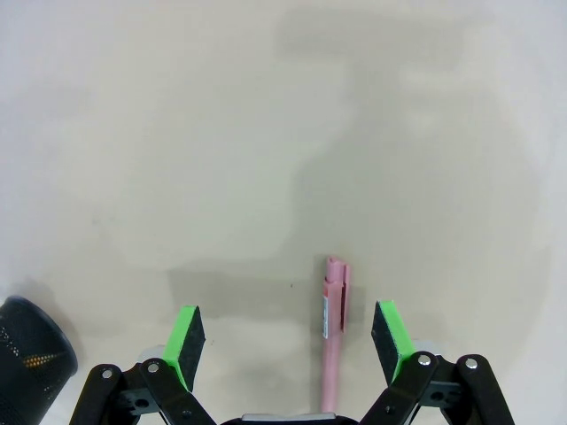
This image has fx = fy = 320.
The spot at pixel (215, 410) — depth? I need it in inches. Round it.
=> 8
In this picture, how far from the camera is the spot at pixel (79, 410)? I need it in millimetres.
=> 75
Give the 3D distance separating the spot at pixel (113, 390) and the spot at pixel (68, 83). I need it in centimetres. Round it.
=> 14
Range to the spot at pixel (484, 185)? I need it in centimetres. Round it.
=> 13
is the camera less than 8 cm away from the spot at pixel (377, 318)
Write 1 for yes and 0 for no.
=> 0
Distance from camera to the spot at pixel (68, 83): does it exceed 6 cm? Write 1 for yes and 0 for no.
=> 1
